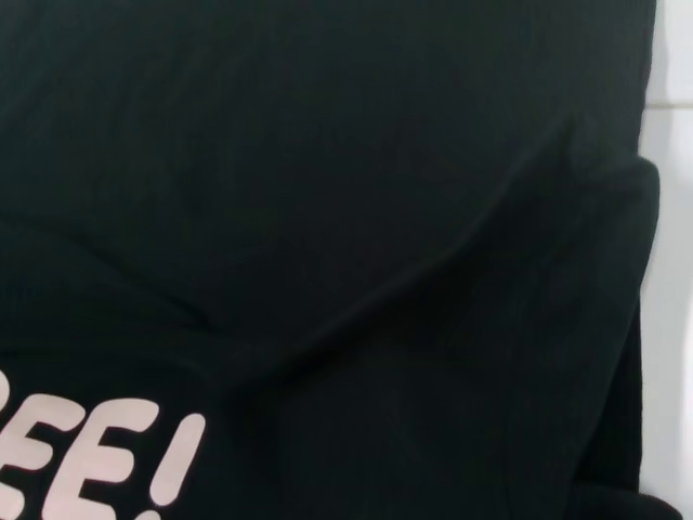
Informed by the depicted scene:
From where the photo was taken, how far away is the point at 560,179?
0.281 meters

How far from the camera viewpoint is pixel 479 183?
29.5 centimetres

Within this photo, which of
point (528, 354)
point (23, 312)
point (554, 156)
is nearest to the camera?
point (528, 354)

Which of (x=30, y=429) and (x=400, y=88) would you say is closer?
(x=30, y=429)

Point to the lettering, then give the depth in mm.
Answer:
(99, 456), 274 mm

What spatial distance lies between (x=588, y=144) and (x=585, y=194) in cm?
2.8

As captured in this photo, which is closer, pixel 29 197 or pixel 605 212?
pixel 605 212

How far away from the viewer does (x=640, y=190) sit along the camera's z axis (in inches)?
10.57

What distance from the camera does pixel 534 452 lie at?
22.6 centimetres

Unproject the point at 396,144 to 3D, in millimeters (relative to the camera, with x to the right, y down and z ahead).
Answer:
(22, -58, 324)

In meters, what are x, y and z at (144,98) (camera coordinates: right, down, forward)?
(-0.129, -0.102, 0.410)

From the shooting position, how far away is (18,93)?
0.456 m

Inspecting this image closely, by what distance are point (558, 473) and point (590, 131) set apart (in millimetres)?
152

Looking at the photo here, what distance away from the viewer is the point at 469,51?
1.136 feet

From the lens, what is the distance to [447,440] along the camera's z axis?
0.236m

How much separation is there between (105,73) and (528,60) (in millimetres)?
275

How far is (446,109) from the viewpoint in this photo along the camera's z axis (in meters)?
0.328

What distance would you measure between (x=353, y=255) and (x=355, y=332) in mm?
40
